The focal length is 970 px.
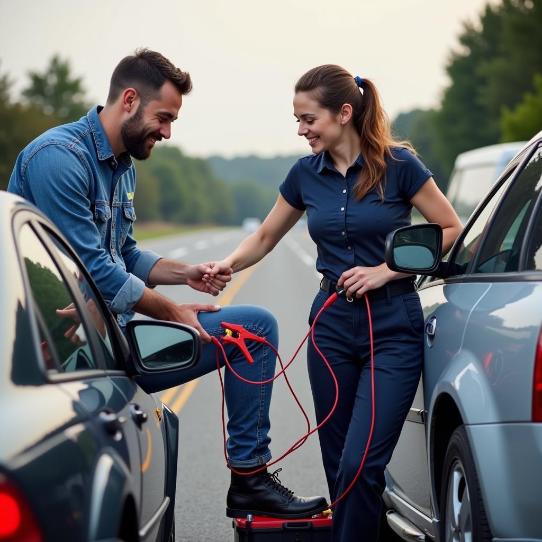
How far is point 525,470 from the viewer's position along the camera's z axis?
257cm

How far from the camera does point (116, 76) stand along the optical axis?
4.36 m

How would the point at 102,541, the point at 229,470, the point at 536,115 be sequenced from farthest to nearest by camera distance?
the point at 536,115, the point at 229,470, the point at 102,541

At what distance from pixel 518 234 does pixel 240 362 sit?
1.41 m

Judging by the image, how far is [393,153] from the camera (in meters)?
4.18

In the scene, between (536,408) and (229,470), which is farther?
(229,470)

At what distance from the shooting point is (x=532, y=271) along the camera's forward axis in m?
2.89

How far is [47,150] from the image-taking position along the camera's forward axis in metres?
3.81

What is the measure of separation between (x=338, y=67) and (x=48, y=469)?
2874 millimetres

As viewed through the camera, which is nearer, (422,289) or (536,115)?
(422,289)

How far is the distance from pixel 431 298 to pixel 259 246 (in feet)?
3.41

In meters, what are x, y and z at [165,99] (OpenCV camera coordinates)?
(-0.47, -0.77, 4.39)

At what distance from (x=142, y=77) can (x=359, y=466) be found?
1943mm

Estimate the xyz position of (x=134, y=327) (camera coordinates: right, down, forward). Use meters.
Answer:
(-0.46, 0.19, 3.31)

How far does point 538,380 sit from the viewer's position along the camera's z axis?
2.56m

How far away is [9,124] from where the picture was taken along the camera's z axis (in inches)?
2948

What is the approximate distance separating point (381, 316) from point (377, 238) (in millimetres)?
347

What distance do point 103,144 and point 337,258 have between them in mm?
1113

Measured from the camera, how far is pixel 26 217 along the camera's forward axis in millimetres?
2525

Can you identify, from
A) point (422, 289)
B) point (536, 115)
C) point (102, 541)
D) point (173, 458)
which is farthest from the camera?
point (536, 115)

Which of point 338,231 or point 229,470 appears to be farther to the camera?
point 229,470

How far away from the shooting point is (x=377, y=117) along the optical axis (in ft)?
14.0

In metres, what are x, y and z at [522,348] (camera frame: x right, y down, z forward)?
(0.68, 0.21, 2.64)
